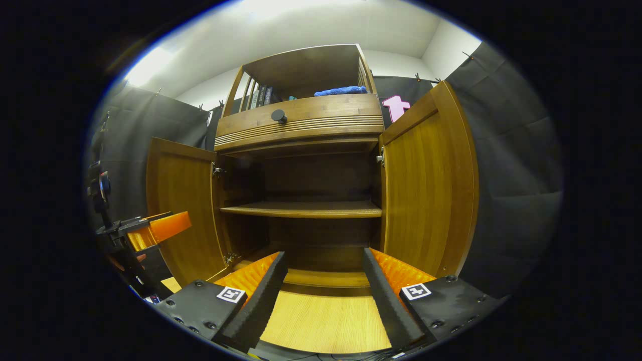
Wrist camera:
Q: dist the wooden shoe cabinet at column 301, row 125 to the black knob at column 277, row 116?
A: 0.08m
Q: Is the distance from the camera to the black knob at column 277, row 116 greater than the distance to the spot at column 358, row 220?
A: no
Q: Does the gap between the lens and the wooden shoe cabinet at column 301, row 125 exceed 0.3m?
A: yes
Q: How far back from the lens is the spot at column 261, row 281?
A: 0.09m
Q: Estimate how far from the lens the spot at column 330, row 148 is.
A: 0.55m
